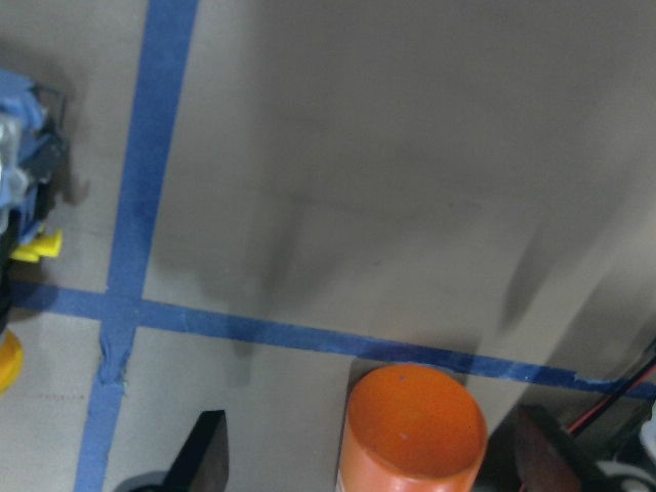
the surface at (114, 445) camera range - 17 cm
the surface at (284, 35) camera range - 11 cm
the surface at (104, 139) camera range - 12 cm
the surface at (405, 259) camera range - 15 cm
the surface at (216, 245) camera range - 14 cm
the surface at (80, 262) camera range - 13 cm
